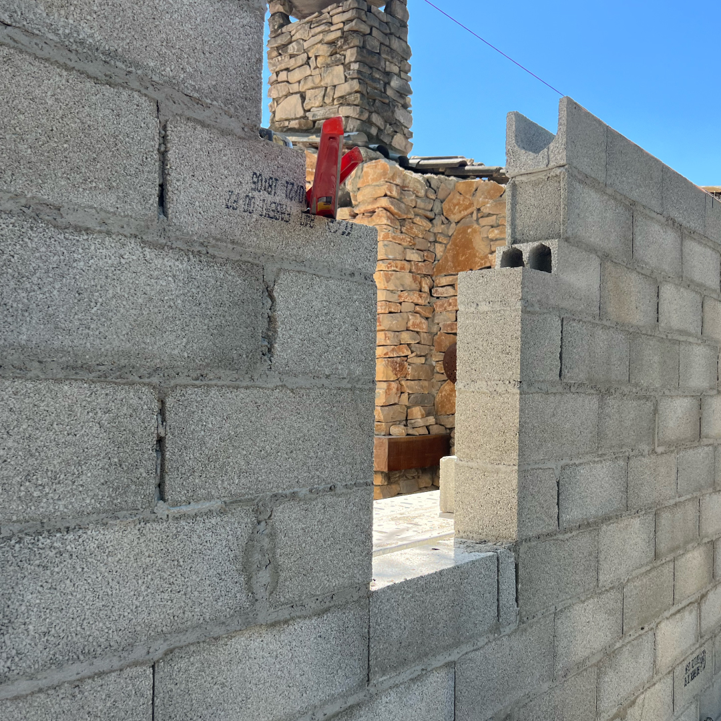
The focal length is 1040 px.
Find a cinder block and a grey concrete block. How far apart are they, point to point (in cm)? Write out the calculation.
Cinder block: pixel (264, 440), depth ≈ 196.6 cm
Grey concrete block: pixel (254, 199), depth ≈ 196.2 cm
Offset across the image ≈ 45.5 cm
Depth offset = 196.6 - 196.2 = 0.4 cm
Straight-line distance = √(offset across the image² + depth offset²) = √(45.5² + 0.4²) = 45.5 cm
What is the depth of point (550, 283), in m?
2.748
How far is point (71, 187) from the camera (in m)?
1.704
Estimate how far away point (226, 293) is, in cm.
191.9
